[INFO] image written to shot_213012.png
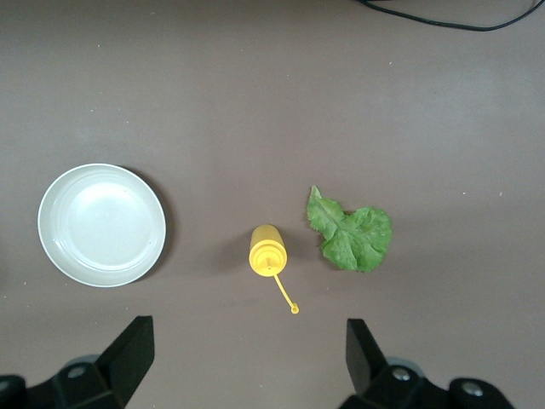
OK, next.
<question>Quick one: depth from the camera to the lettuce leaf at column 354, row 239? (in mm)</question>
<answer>547</answer>
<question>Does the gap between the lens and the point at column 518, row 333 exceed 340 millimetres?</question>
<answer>yes</answer>
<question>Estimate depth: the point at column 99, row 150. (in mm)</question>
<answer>528</answer>
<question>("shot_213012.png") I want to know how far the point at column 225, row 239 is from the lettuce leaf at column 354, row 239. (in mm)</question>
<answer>214</answer>
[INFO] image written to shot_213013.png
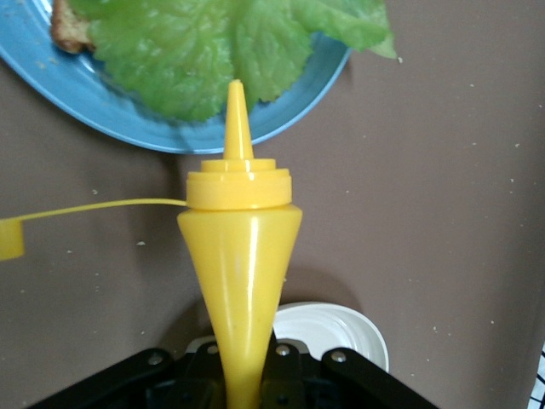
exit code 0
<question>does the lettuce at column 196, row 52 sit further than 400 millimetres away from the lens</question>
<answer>no</answer>
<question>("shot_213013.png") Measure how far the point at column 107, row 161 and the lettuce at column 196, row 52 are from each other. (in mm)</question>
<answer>81</answer>
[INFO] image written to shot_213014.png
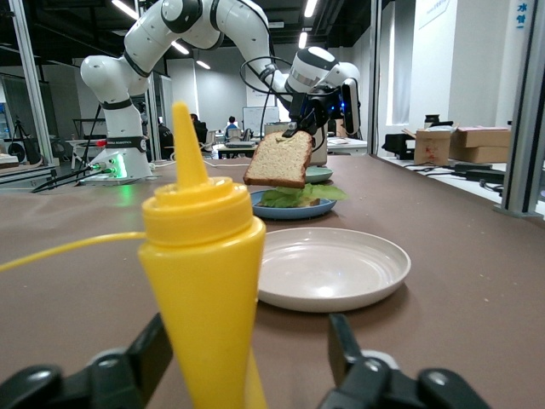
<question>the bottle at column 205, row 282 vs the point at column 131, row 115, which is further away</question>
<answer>point at column 131, row 115</answer>
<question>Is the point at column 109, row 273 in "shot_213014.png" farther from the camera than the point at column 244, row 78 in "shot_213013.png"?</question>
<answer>yes</answer>
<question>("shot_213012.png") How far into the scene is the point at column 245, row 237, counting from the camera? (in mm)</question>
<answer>552</answer>
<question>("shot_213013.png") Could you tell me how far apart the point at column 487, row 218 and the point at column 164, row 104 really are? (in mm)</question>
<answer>328</answer>
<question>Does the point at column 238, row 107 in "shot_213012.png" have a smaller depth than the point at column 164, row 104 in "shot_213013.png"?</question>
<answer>no</answer>
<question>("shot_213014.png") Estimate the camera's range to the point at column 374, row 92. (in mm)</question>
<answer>1676</answer>
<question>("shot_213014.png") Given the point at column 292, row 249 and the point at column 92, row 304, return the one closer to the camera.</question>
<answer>point at column 92, row 304</answer>
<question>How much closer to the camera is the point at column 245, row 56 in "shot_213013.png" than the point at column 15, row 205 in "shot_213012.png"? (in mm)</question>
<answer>366</answer>
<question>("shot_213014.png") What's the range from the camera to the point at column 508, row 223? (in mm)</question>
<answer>543</answer>
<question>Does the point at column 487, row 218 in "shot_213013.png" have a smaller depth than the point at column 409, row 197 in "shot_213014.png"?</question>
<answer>yes</answer>
